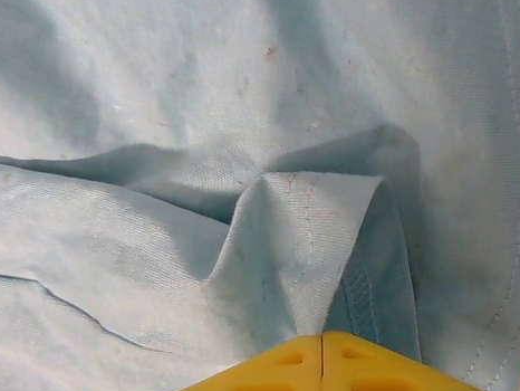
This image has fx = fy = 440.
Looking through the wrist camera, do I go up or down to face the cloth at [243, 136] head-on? Up.
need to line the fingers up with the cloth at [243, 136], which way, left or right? Left.
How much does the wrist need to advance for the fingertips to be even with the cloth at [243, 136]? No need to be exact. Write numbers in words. Four centimetres.
